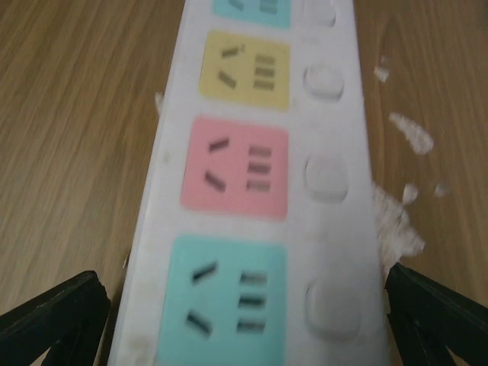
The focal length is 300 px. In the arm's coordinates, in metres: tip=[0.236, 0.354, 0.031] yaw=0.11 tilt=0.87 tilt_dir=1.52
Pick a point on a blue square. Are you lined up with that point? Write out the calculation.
Blue square: pixel (224, 313)
Where the gripper would land, going straight down: (246, 286)
Error right in the image: about -0.008 m
Error up in the image: about -0.007 m
Image right, in the arm's axes = (cos(yaw), sin(yaw)) = (cos(0.11), sin(0.11)) = (0.994, 0.110)
Image up, in the arm's axes = (-sin(yaw), cos(yaw)) = (-0.110, 0.994)
Move = error right * image right + error up * image up = -0.008 * (0.994, 0.110) + (-0.007) * (-0.110, 0.994) = (-0.007, -0.008) m
Goal = tip + move = (0.236, 0.354) + (-0.007, -0.008) = (0.229, 0.346) m
Length of the move = sqrt((-0.007)^2 + (-0.008)^2) = 0.011 m
Lined up (within 0.02 m)? 0.011 < 0.02, so yes
